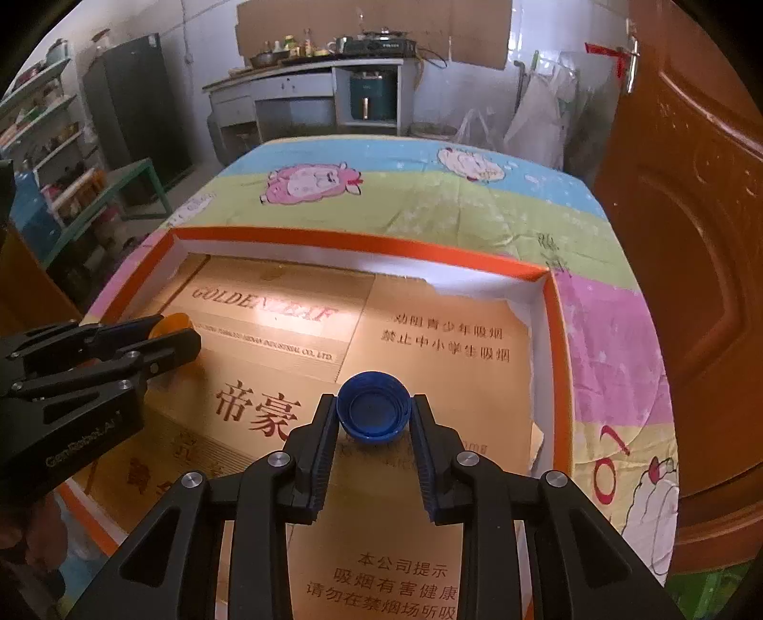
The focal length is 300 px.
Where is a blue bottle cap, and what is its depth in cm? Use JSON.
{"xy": [373, 414], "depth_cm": 12.1}
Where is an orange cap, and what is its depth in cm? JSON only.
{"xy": [170, 325], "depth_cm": 14.3}
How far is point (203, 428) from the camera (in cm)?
13.3
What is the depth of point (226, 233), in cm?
19.7
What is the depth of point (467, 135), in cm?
88.0
